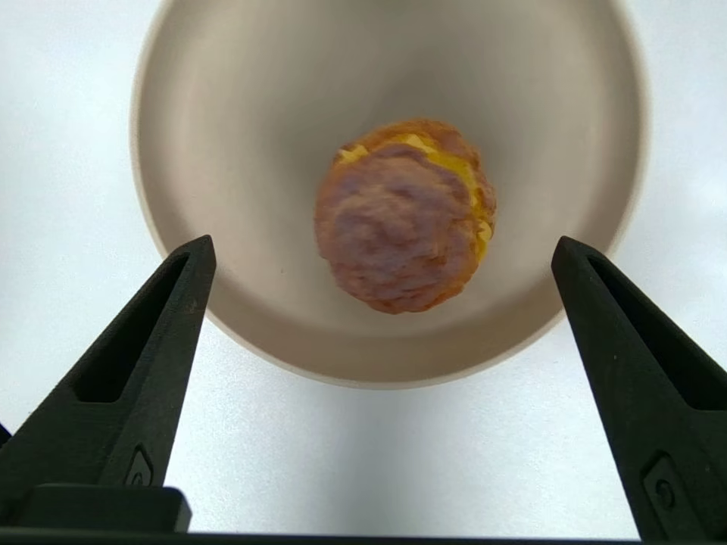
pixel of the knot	not in this picture
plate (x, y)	(x=214, y=114)
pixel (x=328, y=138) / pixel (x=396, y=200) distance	8.4 cm
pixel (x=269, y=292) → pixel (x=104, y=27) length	16.0 cm
